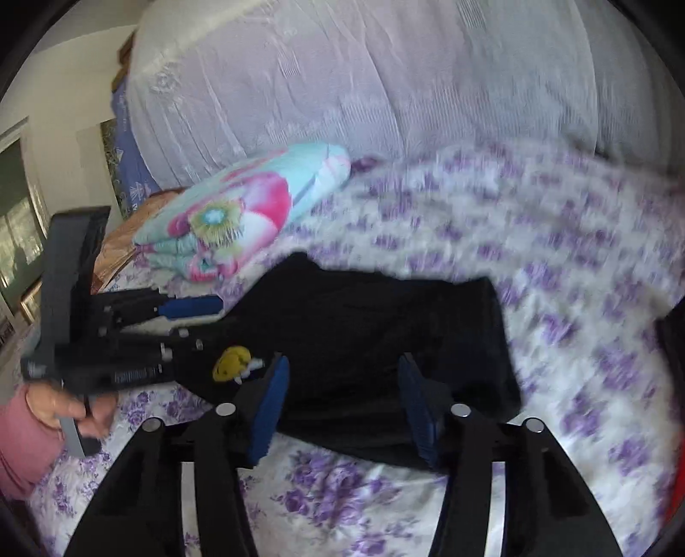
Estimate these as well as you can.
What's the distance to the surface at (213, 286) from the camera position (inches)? 13.6 inches from the camera.
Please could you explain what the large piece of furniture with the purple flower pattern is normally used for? A bed is normally used for sleeping or resting.
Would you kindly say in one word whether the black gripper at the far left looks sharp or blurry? Blurry
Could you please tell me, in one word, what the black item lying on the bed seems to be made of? Fabric
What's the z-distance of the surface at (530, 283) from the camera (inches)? Roughly 10.0 inches.
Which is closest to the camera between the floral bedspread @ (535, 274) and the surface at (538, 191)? Closer: the floral bedspread @ (535, 274)
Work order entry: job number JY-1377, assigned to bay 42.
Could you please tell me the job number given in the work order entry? The job number is JY-1377.
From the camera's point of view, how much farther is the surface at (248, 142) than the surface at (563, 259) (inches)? The surface at (248, 142) is 15.3 inches farther back.
